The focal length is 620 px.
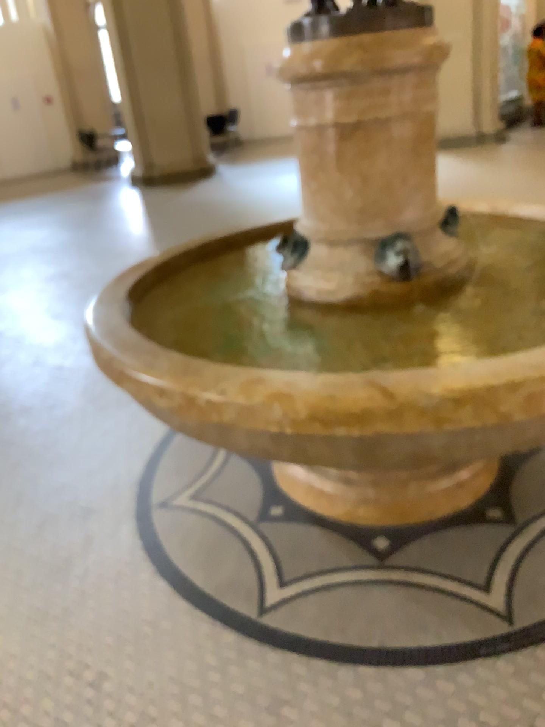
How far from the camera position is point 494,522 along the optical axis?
2064mm

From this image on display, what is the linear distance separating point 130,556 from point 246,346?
0.83 meters

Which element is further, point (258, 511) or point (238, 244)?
point (238, 244)

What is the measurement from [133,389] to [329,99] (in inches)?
39.1

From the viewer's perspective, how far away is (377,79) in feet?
5.65

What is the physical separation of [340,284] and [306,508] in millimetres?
827

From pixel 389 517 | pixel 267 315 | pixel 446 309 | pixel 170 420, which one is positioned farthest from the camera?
pixel 267 315

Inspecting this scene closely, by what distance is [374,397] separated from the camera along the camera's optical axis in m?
1.32

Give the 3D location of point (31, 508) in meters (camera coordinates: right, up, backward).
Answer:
(-0.96, -0.58, -2.45)

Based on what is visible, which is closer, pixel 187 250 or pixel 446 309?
pixel 446 309

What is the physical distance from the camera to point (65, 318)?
4539 mm

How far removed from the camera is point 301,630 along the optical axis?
69.3 inches

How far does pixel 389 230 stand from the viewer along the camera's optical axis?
1.92 m

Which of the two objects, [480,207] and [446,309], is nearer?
[446,309]

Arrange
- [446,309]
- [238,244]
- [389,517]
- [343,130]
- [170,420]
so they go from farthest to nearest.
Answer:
[238,244] → [389,517] → [446,309] → [343,130] → [170,420]

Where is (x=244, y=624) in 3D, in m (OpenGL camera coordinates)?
(-0.09, -0.77, -1.80)

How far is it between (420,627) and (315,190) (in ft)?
4.34

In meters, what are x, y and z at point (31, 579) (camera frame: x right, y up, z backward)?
(-0.82, -0.74, -2.09)

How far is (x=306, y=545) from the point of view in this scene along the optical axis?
2.08 m

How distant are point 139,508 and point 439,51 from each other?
6.08ft

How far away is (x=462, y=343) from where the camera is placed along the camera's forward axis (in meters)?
1.78

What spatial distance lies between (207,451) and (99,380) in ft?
3.69

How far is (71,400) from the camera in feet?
10.8
